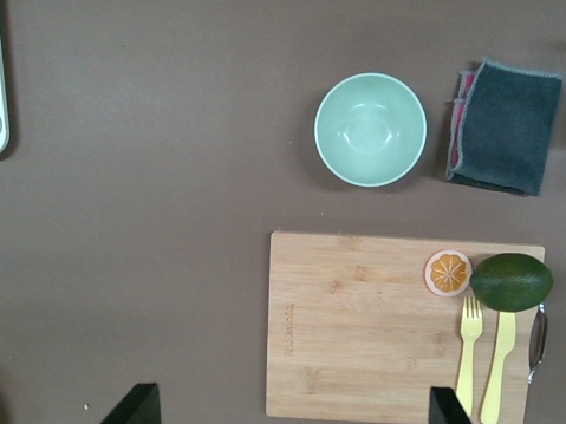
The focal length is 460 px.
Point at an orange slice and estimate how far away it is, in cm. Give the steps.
Position in the image: (448, 269)
Edges: (448, 249), (448, 295)
Apparent span = 295 - 249 = 46 px
True span ≈ 5.6 cm
Depth = focal length * true span / apparent span = 460 * 5.6 / 46 = 56.0 cm
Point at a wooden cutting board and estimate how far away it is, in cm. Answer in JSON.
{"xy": [362, 338], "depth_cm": 56.8}
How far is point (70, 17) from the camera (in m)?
0.54
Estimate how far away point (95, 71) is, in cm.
54.4
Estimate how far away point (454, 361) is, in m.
0.57
